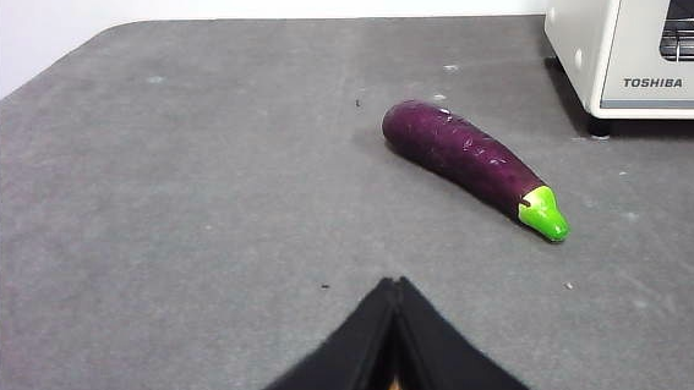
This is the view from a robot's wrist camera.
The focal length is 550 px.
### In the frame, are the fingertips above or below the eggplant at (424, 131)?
Below.

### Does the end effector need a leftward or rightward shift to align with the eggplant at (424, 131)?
Right.

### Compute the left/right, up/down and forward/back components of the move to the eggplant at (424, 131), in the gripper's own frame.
Right 0.8 inches / down 1.2 inches / forward 10.7 inches.

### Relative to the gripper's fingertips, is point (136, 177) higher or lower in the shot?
Higher.

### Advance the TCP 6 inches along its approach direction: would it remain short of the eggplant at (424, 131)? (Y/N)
Y.

